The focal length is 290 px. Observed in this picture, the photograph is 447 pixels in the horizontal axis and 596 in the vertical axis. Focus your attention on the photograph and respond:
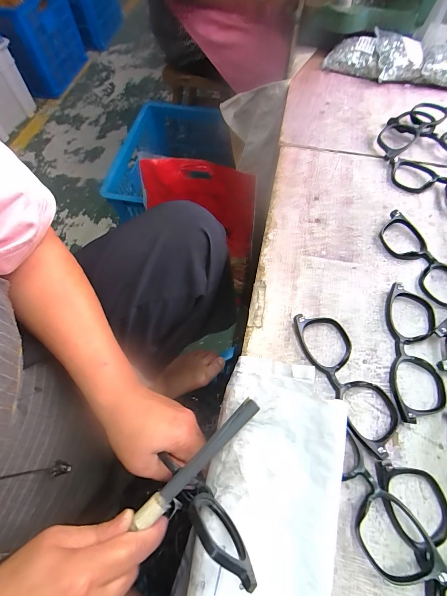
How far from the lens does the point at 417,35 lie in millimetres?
496

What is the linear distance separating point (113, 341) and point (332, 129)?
1.446ft

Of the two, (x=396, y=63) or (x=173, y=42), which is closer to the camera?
(x=396, y=63)

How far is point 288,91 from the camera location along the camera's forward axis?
1.622 feet

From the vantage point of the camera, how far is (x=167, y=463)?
245 millimetres

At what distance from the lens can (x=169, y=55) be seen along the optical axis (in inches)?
36.92

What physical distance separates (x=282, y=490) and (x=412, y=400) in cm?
14.8

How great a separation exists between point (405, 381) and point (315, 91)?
1.569ft

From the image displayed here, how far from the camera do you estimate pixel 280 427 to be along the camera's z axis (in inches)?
9.95

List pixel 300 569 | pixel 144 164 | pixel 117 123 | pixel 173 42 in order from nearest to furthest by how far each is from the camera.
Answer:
1. pixel 300 569
2. pixel 144 164
3. pixel 173 42
4. pixel 117 123

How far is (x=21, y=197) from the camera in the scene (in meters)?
0.23

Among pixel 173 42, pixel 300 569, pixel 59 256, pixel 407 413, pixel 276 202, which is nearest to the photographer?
pixel 300 569

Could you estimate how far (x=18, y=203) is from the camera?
23.1 cm

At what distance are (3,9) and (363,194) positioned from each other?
80.00 inches

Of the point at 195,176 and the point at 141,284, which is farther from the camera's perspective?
the point at 195,176

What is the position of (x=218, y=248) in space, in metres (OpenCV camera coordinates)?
(-0.005, -0.059, 0.351)

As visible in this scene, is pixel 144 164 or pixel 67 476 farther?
pixel 144 164

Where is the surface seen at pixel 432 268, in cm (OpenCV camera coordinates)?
(23.9, -3.4, 32.4)

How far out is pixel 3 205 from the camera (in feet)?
0.72

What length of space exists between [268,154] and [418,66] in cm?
27.8

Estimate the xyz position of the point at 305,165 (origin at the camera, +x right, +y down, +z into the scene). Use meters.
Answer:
(0.117, -0.187, 0.408)

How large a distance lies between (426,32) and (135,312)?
0.68 m

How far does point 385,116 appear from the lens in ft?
1.51
